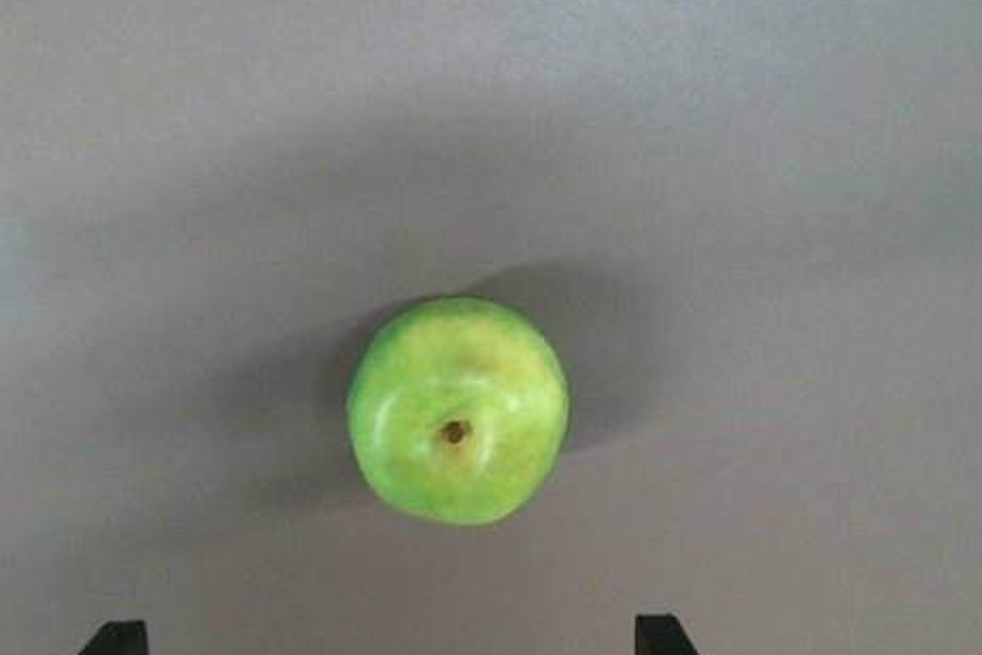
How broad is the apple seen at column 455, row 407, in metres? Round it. 0.08 metres
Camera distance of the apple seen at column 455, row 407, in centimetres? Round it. 28 centimetres
